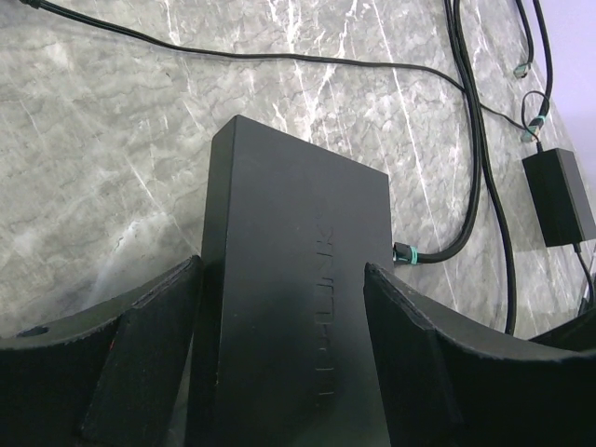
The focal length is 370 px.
Depth-wise, along the approach, the black adapter lies in front of the fingers by twenty centimetres.
To line up with the black adapter, the gripper must shift right.
